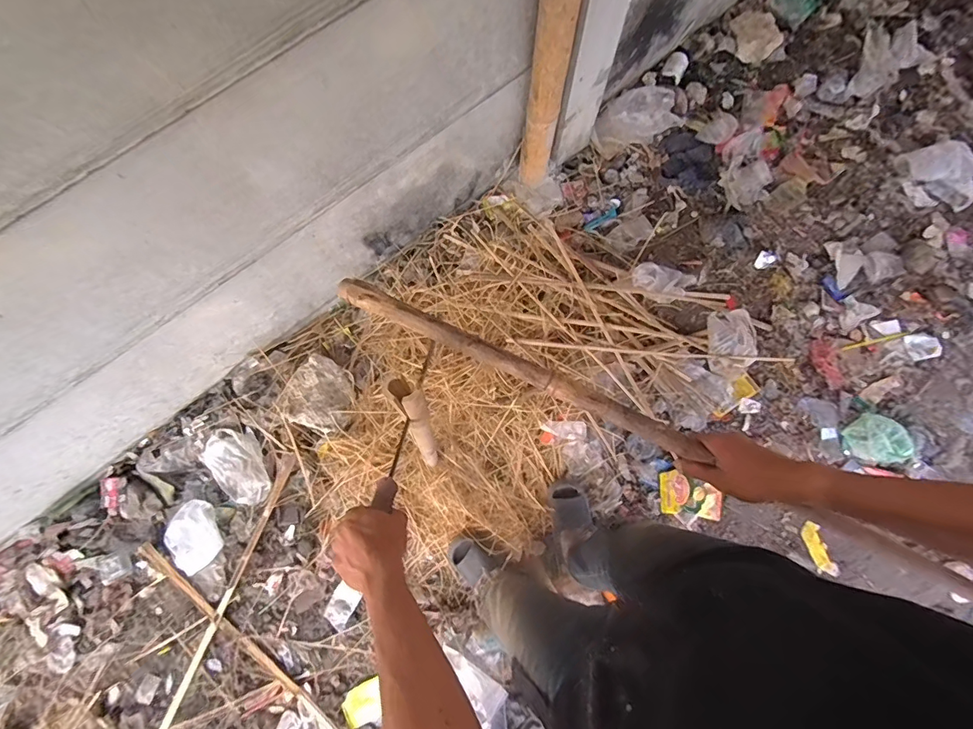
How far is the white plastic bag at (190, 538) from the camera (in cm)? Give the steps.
Opposite edges: (180, 507), (210, 563)
True size ≈ 19.5 cm
Size in the image = √((210 − 180)² + (563 − 507)²) = 64 px
Focal length ≈ 450 px
Depth = focal length × true size / size in the image = 450 × 19.5 / 64 = 137.1 cm
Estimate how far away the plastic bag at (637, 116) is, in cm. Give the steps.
Opposite edges: (595, 147), (682, 118)
True size ≈ 33.5 cm
Size in the image = √((682 − 595)² + (147 − 118)²) = 92 px
Depth = focal length × true size / size in the image = 450 × 33.5 / 92 = 163.9 cm
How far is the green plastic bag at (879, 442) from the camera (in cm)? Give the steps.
Opposite edges: (842, 429), (917, 454)
True size ≈ 24.0 cm
Size in the image = √((917 − 842)² + (454 − 429)²) = 79 px
Depth = focal length × true size / size in the image = 450 × 24.0 / 79 = 136.7 cm
